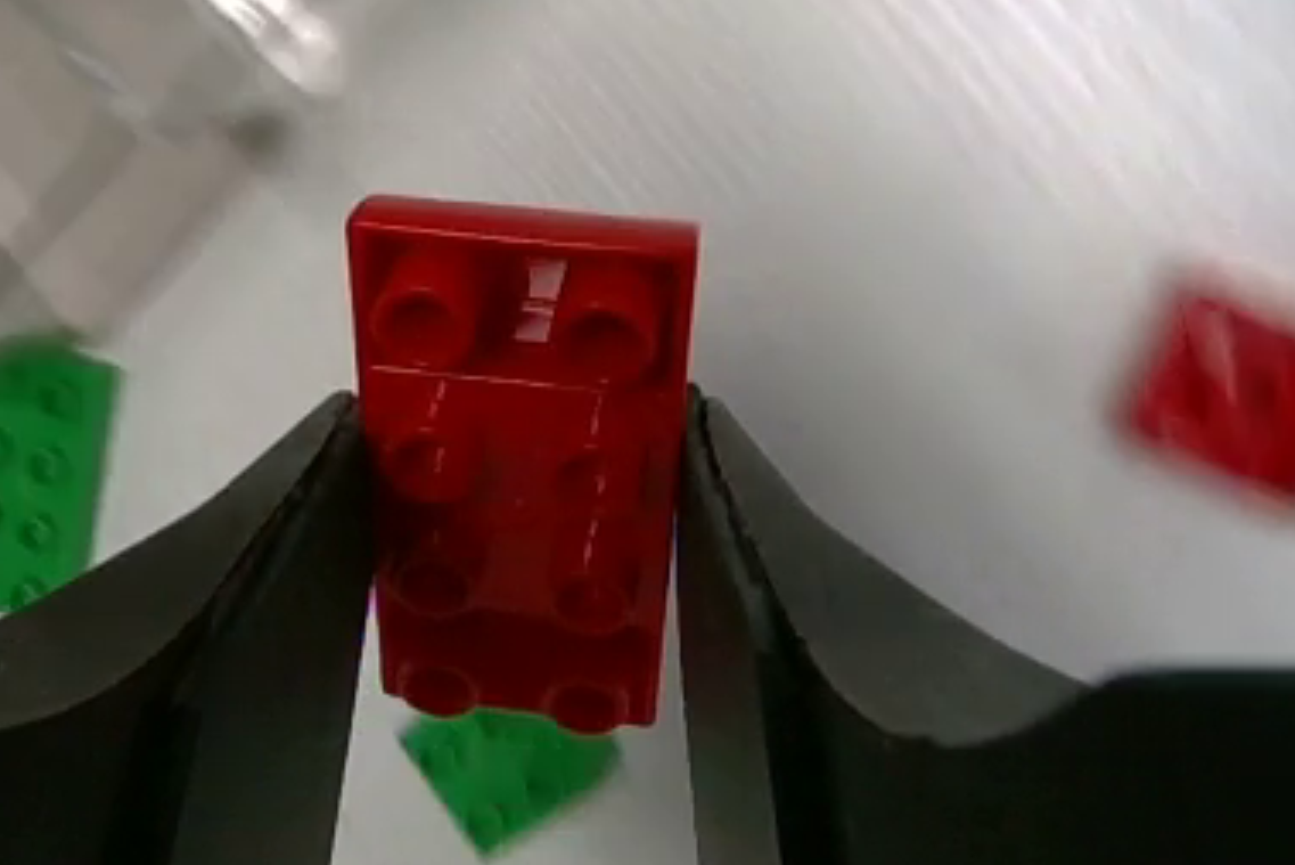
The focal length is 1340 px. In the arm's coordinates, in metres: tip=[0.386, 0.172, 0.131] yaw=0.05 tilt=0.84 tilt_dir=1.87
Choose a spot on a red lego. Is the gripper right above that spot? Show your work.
Red lego: pixel (521, 333)
Going straight down, the gripper lands at: (528, 425)
Gap right in the image ≈ 0.005 m
Gap up in the image ≈ 0.013 m
Image right, in the arm's axes = (cos(yaw), sin(yaw)) = (cos(0.05), sin(0.05)) = (0.999, 0.050)
Image up, in the arm's axes = (-sin(yaw), cos(yaw)) = (-0.050, 0.999)
Move = gap right * image right + gap up * image up = 0.005 * (0.999, 0.050) + 0.013 * (-0.050, 0.999) = (0.004, 0.013) m
Goal = tip + move = (0.386, 0.172) + (0.004, 0.013) = (0.390, 0.185) m
Length of the move = sqrt(0.004^2 + 0.013^2) = 0.014 m
Lined up (within 0.02 m)? 0.014 < 0.02, so yes
